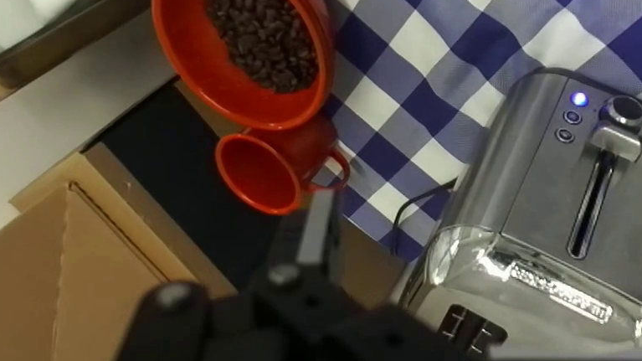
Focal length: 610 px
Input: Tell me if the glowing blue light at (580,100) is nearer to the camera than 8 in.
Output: No.
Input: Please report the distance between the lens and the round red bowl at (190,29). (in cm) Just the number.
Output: 54.2
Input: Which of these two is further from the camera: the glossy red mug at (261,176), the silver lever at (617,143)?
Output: glossy red mug
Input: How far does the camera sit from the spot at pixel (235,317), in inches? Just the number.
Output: 4.6
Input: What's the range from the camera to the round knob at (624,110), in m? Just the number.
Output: 0.370
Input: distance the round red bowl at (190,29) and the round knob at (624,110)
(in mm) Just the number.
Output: 361
